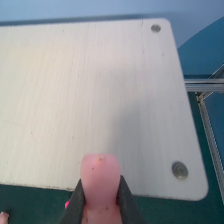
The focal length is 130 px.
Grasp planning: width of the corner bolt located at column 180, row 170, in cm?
1.2 centimeters.

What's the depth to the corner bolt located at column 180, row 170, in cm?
10.9 centimeters.

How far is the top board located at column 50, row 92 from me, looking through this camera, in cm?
15.1 centimeters.

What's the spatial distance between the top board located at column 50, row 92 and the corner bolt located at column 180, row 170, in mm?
144 millimeters.

